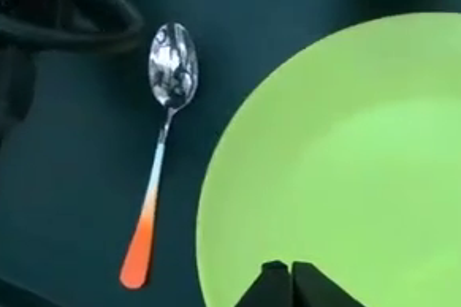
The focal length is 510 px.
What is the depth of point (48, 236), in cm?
35.9
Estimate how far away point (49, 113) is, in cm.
36.9
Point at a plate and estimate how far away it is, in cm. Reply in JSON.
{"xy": [439, 163], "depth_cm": 29.0}
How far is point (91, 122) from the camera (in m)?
0.36
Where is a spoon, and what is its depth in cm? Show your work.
Position in the image: (171, 51)
Edges: (145, 282), (179, 24)
Apparent size = sqrt((179 - 145)^2 + (282 - 24)^2) = 260 px
True size ≈ 16.9 cm
Distance = focal length * true size / apparent size = 510 * 16.9 / 260 = 33.1 cm
